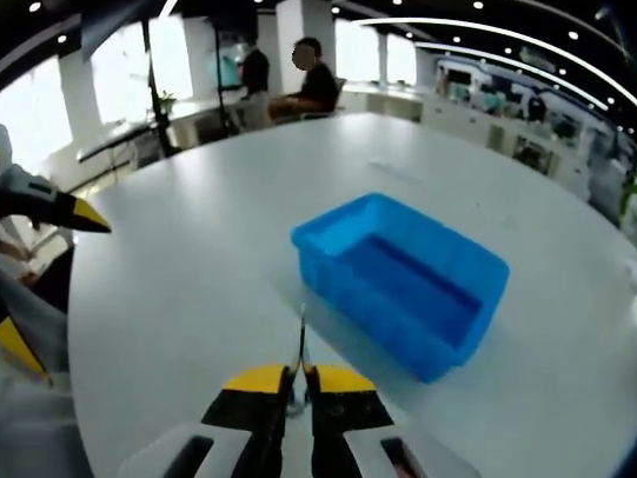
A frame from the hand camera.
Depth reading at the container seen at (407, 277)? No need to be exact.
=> About 24 centimetres
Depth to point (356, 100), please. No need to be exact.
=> About 285 centimetres
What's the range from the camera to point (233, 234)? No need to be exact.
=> About 30 centimetres
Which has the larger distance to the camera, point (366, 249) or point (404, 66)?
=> Point (404, 66)
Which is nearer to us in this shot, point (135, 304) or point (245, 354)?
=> Point (245, 354)
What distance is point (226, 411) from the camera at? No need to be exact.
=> About 6 centimetres
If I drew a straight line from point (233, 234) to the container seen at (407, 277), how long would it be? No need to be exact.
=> About 21 centimetres
